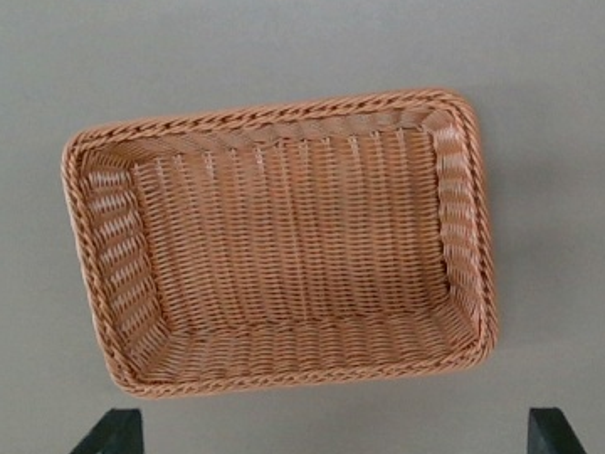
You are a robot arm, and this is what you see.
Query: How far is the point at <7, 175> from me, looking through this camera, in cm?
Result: Roughly 62.2 centimetres.
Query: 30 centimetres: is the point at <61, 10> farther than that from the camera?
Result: Yes.
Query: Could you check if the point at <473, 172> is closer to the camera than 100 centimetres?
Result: Yes.
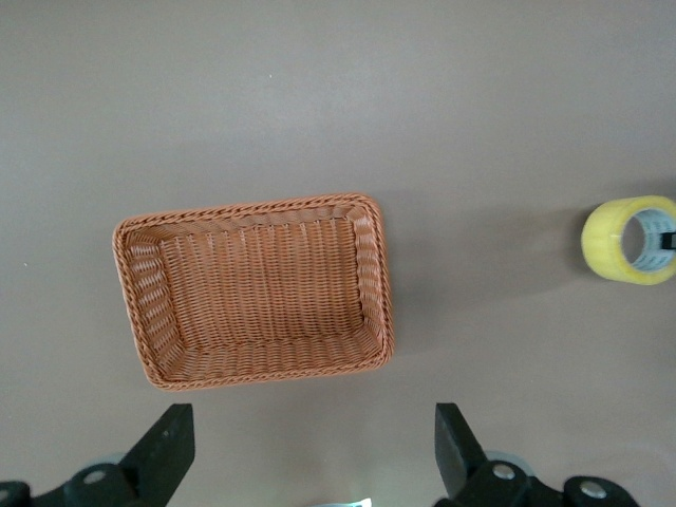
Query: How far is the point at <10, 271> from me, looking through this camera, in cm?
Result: Roughly 56.8 centimetres.
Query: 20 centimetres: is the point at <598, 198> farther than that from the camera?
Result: Yes.
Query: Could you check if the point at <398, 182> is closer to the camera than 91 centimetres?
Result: Yes.
